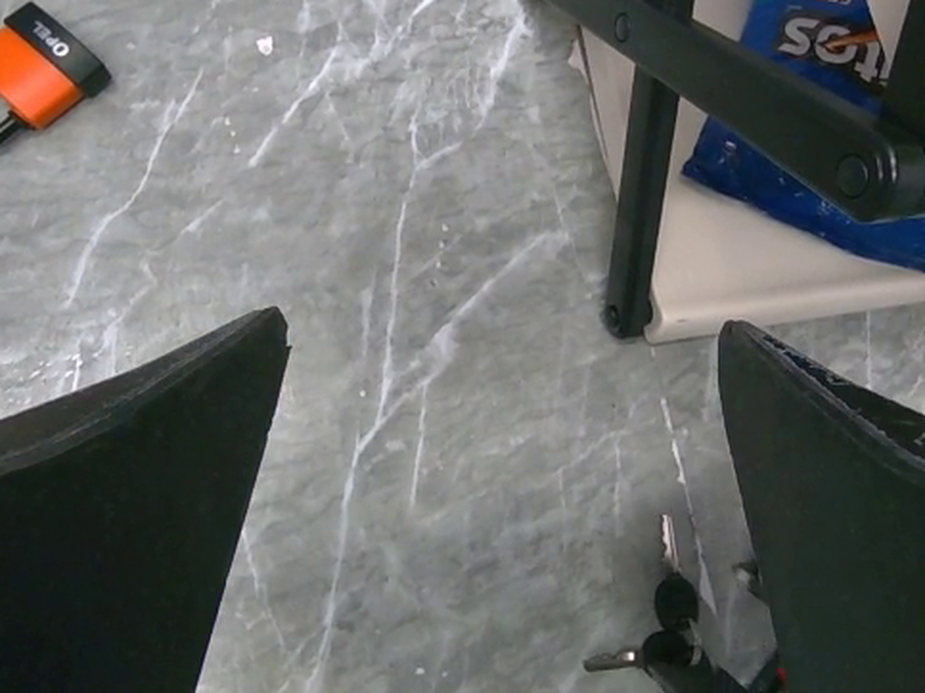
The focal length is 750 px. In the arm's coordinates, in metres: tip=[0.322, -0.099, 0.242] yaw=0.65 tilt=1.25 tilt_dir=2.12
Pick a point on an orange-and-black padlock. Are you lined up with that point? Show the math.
Orange-and-black padlock: at (31, 62)
Going straight down, the gripper lands at: (373, 439)
Error right in the picture ≈ -0.170 m
Error up in the picture ≈ 0.156 m
Picture right, in the arm's axes = (cos(yaw), sin(yaw)) = (cos(0.65), sin(0.65)) = (0.796, 0.605)
Picture up, in the arm's axes = (-sin(yaw), cos(yaw)) = (-0.605, 0.796)
Move = error right × picture right + error up × picture up = -0.170 × (0.796, 0.605) + 0.156 × (-0.605, 0.796) = (-0.230, 0.021) m
New position = tip + move = (0.322, -0.099) + (-0.230, 0.021) = (0.092, -0.078) m
Length of the move = √((-0.230)² + 0.021²) = 0.231 m
Lined up (within 0.02 m)? 0.231 ≥ 0.02, so no
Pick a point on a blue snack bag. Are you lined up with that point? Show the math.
Blue snack bag: at (811, 20)
Going straight down, the gripper lands at: (373, 439)
Error right in the picture ≈ 0.220 m
Error up in the picture ≈ 0.238 m
Picture right, in the arm's axes = (cos(yaw), sin(yaw)) = (cos(0.65), sin(0.65)) = (0.796, 0.605)
Picture up, in the arm's axes = (-sin(yaw), cos(yaw)) = (-0.605, 0.796)
Move = error right × picture right + error up × picture up = 0.220 × (0.796, 0.605) + 0.238 × (-0.605, 0.796) = (0.031, 0.323) m
New position = tip + move = (0.322, -0.099) + (0.031, 0.323) = (0.353, 0.224) m
Length of the move = √(0.031² + 0.323²) = 0.324 m
Lined up (within 0.02 m)? 0.324 ≥ 0.02, so no
